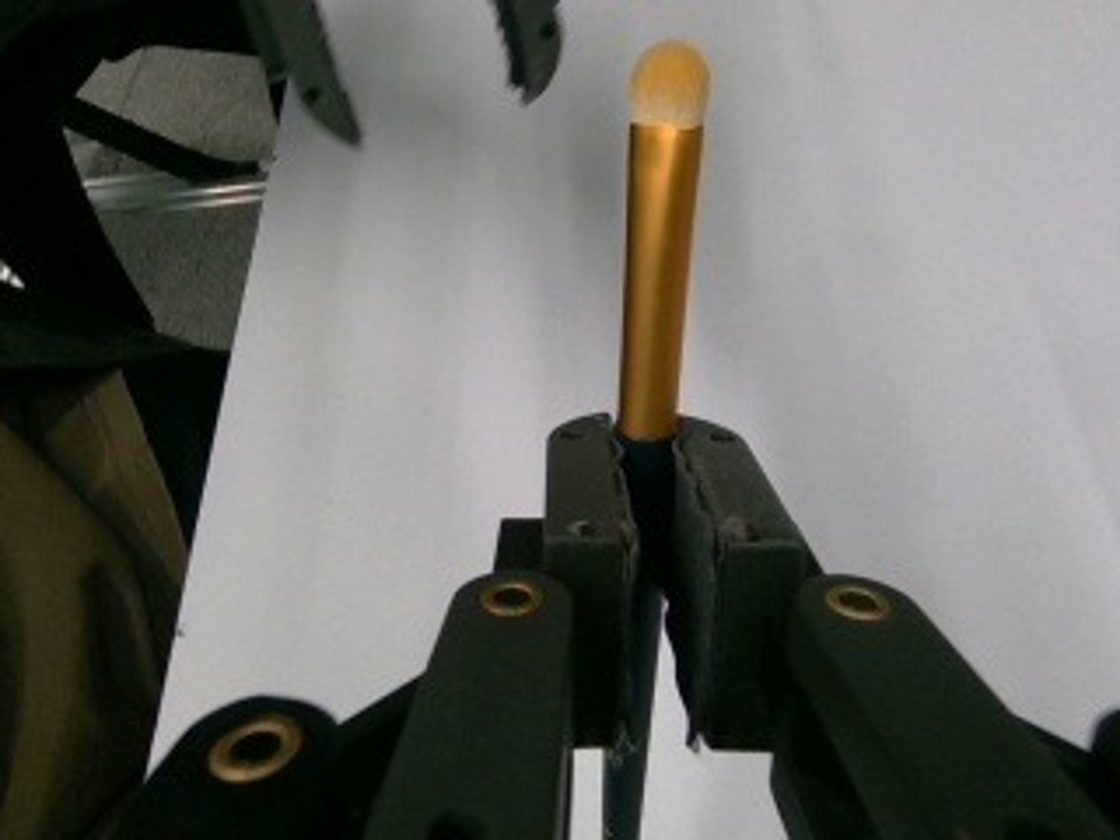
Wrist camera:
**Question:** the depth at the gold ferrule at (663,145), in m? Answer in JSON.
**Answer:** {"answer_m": 0.080}

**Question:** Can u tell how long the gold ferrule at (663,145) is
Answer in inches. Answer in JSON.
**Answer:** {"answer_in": 1.5}

